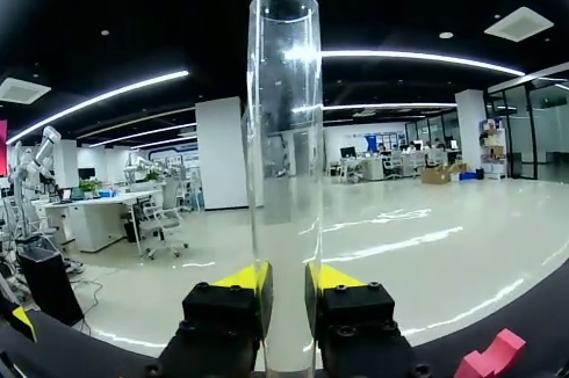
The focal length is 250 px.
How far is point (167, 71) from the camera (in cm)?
320.7
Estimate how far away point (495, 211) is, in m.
2.725
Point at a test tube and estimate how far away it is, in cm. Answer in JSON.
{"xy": [283, 55], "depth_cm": 7.6}
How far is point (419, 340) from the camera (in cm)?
100.6
